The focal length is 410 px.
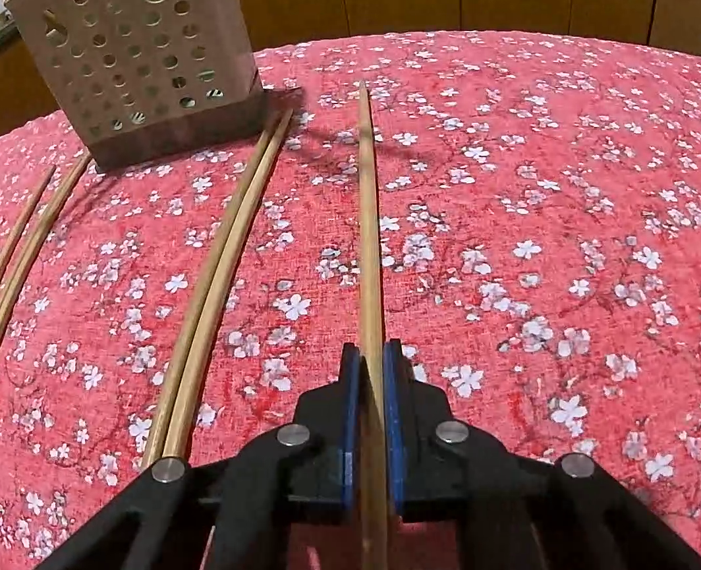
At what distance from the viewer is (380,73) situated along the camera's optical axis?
0.836 ft

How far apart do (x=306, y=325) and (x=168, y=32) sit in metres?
0.169

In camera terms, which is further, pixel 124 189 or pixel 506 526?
pixel 124 189

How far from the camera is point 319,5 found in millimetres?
1079

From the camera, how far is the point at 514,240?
0.154m

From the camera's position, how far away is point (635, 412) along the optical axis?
10.5 centimetres

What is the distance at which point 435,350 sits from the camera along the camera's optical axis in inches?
5.24

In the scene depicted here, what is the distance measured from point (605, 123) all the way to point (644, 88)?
8.6 cm

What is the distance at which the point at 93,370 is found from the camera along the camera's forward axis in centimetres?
14.6

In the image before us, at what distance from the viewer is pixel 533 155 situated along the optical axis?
0.604 ft

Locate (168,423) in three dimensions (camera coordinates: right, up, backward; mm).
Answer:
(-64, -50, -128)

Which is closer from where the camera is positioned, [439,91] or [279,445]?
[279,445]

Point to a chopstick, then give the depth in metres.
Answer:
(370, 221), 0.170 metres

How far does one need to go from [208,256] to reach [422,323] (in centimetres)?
9.6

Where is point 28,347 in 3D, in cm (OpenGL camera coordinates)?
(-16.5, -3.6, -15.8)

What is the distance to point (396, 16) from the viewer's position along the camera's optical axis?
1.116 m

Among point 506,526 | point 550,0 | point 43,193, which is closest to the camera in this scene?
point 506,526

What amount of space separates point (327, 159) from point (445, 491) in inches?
6.75
